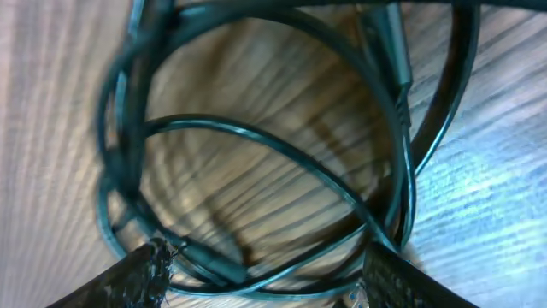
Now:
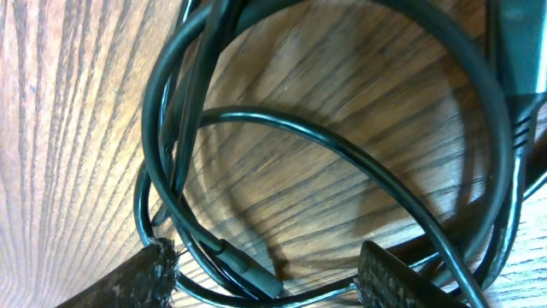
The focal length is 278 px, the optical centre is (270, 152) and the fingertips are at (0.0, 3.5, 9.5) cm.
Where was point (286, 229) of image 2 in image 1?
[241, 215]
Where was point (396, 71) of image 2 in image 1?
[308, 71]
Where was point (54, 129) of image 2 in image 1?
[9, 142]
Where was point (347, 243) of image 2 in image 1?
[291, 223]
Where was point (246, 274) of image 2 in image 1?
[212, 263]
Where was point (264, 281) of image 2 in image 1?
[229, 268]
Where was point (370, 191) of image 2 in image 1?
[302, 174]
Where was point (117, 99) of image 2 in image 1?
[72, 109]
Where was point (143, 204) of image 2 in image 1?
[105, 208]
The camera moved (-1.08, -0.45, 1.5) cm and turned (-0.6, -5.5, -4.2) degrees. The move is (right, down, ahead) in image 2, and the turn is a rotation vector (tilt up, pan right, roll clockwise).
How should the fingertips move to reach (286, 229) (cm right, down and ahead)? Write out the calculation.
In image 1: (241, 215)
Lens distortion: small
With the camera's turn undone = (241, 215) rotated by (0.6, 5.5, 4.2) degrees = (263, 210)
Parallax in x = 263 - 286 = -23 px
Pixels from centre = 263 - 270 = -7 px
Depth = (focal length * move right - pixels from centre * move ahead) / parallax = (278 * (-1.08) - (-7) * 1.5) / (-23) = (-300.24 - (-10.5)) / (-23) = -289.74 / (-23) = 12.6 cm
Right of the camera = (x - centre x) * depth / focal length = (286 - 270) * 12.6 / 278 = 0.7 cm
Down from the camera = (y - centre y) * depth / focal length = (229 - 152) * 12.6 / 278 = 3.5 cm
From the fingertips = (right, down, depth) - fingertips = (0.7, 3.5, 12.6) - (0.0, 3.5, 9.5) = (0.7, 0.0, 3.1) cm
If I closed now, would that point be between the fingertips? no
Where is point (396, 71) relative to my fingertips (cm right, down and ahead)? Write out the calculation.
In image 1: (308, 71)
Lens distortion: small
With the camera's turn undone = (308, 71) rotated by (0.6, 5.5, 4.2) degrees = (342, 70)
Parallax in x = 342 - 396 = -54 px
Pixels from centre = 342 - 270 = 72 px
Depth = (focal length * move right - pixels from centre * move ahead) / parallax = (278 * (-1.08) - 72 * 1.5) / (-54) = (-300.24 - 108) / (-54) = -408.24 / (-54) = 7.6 cm
Right of the camera = (x - centre x) * depth / focal length = (396 - 270) * 7.6 / 278 = 3.4 cm
Down from the camera = (y - centre y) * depth / focal length = (71 - 152) * 7.6 / 278 = -2.2 cm
From the fingertips = (right, down, depth) - fingertips = (3.4, -2.2, 7.6) - (0.0, 3.5, 9.5) = (3.4, -5.7, -1.9) cm
If I closed now, would that point be between the fingertips? no
